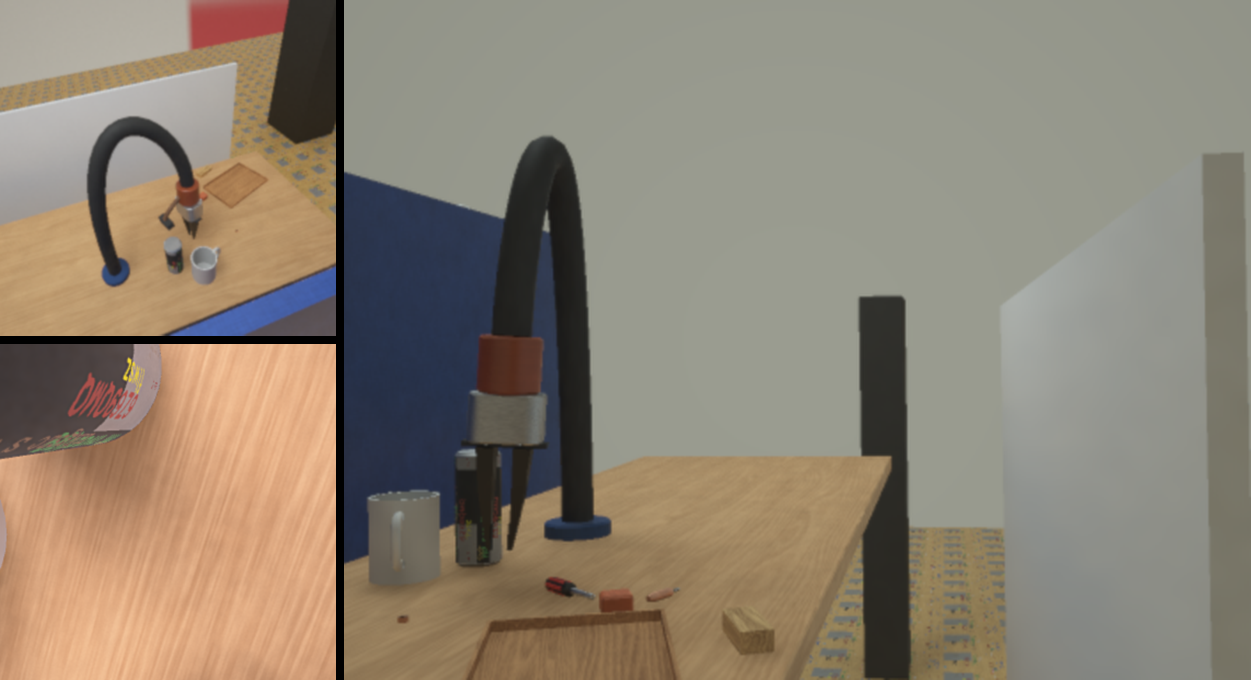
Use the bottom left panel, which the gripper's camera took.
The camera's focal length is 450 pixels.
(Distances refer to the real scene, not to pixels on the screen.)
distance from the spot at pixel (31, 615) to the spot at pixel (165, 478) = 3.0 inches
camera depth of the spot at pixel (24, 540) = 6.8 inches
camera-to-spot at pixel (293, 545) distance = 6.3 inches
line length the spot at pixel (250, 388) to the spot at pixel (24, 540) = 3.9 inches
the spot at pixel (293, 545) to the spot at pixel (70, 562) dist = 3.3 inches
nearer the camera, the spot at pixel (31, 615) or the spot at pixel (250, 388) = The spot at pixel (250, 388)
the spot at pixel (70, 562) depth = 6.7 inches
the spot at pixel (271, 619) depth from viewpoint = 6.5 inches
